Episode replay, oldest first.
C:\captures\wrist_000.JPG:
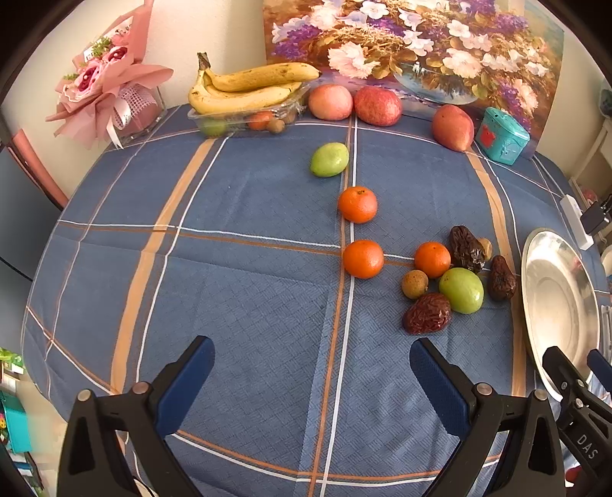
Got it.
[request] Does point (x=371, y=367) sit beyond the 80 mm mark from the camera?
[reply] yes
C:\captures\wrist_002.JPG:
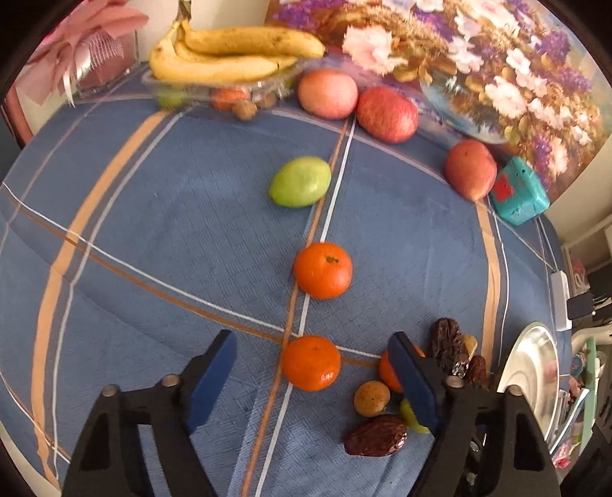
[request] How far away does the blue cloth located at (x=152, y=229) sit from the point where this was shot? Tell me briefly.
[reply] Maybe 160 mm.
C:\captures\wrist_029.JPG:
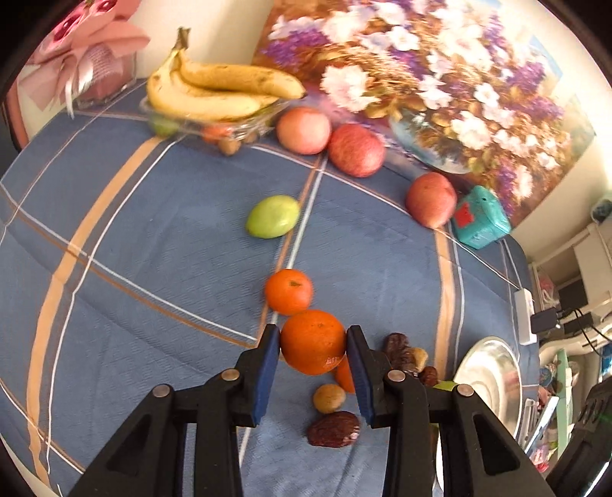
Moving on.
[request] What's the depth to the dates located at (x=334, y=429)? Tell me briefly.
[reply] Close to 155 mm.
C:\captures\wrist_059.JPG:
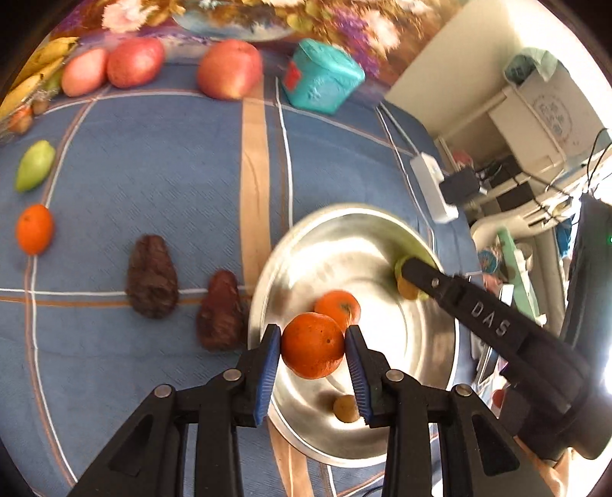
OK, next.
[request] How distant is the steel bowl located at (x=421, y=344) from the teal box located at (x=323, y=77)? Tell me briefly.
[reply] Somewhere around 333 mm.
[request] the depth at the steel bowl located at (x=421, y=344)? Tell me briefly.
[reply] The steel bowl located at (x=421, y=344) sits about 240 mm away.
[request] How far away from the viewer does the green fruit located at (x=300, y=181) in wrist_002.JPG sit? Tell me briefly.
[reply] Its depth is about 170 mm.
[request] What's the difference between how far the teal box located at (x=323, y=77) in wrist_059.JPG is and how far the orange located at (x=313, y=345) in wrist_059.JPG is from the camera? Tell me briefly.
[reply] 102 mm.
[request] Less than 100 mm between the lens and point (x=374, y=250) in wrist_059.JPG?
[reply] no
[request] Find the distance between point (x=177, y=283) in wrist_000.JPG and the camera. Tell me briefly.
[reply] Its depth is about 219 mm.
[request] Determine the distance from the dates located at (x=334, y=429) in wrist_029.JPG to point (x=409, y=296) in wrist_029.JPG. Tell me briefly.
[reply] The distance is about 169 mm.
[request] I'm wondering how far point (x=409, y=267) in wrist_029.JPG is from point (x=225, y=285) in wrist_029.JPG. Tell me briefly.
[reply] Approximately 212 mm.
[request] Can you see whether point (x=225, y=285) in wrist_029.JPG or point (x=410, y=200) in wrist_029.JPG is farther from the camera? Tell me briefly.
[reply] Farther: point (x=410, y=200) in wrist_029.JPG
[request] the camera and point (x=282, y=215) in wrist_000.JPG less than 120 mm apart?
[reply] no
